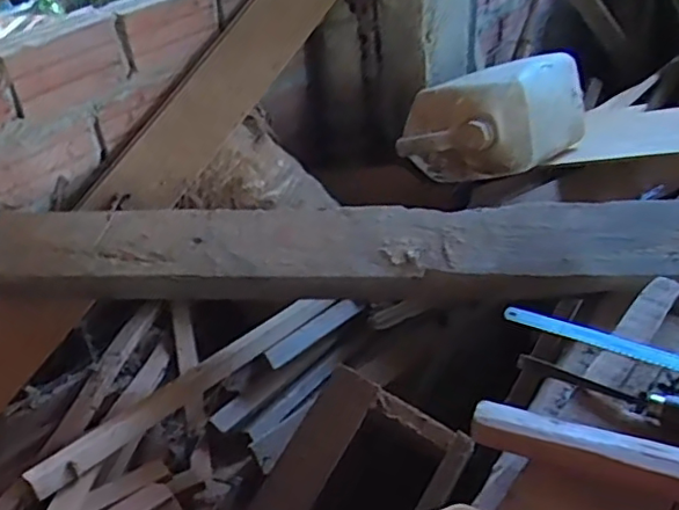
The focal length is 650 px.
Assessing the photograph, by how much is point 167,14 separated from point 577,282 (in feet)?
2.43

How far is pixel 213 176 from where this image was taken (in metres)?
1.04

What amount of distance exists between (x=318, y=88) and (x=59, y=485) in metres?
0.87

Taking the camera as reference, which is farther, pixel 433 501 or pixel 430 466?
pixel 430 466

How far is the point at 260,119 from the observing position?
3.829ft

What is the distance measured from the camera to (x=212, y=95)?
1.12 m

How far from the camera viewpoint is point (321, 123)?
1.29m

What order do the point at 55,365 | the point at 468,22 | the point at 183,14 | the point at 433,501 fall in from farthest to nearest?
the point at 468,22
the point at 183,14
the point at 55,365
the point at 433,501

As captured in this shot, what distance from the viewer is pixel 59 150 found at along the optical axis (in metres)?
0.95

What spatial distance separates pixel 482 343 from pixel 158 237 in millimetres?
663

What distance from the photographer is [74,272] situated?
0.83 meters

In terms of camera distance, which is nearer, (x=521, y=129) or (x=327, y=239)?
(x=327, y=239)

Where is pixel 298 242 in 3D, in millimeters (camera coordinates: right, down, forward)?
(-54, -16, 853)

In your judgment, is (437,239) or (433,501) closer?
(433,501)

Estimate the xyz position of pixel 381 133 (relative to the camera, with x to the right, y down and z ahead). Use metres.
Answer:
(0.087, -0.249, 1.343)

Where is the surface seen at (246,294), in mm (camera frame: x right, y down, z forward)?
(-125, 54, 876)

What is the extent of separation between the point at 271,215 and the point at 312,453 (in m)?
0.31

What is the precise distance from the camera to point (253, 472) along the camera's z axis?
92.1 centimetres

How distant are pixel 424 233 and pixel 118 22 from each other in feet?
1.80

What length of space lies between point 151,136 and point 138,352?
346 mm

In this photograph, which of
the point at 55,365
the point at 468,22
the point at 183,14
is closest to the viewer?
the point at 55,365

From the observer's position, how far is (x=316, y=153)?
4.192 feet

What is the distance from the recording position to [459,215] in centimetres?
87.3
